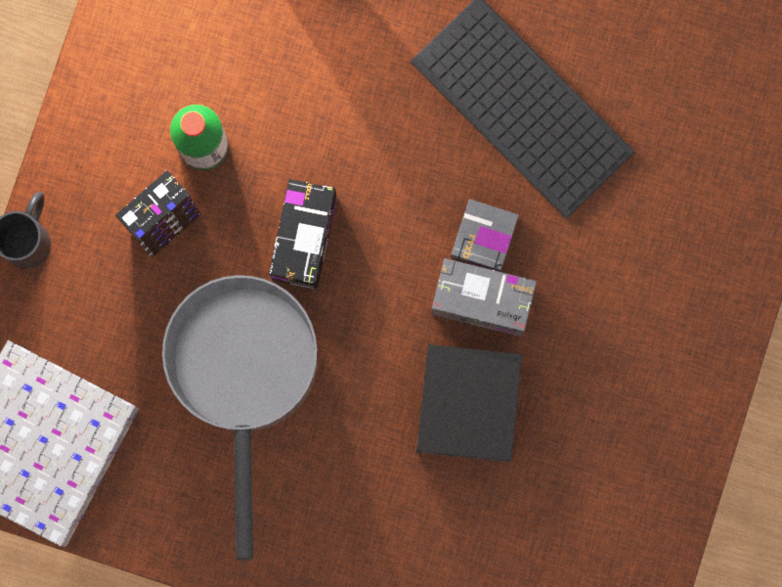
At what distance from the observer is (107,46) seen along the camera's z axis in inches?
124.76

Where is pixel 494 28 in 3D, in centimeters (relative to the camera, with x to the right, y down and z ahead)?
(14.0, -35.8, 315.3)

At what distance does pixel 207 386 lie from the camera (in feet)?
10.217

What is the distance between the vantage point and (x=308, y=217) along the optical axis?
306.8 cm

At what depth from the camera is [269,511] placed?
3.100 meters

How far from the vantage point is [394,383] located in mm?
3118

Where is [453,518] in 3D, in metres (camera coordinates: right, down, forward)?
(0.083, 0.298, 3.098)

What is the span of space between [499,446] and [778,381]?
0.928m

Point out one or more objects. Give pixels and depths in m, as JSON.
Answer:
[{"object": "pot", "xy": [240, 368], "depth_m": 3.117}, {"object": "mug", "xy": [24, 236], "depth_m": 3.137}]

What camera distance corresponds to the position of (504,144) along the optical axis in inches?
123.44

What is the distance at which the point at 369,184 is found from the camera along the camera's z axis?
10.326ft

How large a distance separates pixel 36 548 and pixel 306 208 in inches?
40.24

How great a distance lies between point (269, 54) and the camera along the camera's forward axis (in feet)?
10.391

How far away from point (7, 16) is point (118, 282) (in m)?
0.935

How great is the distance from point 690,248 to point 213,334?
65.2 cm
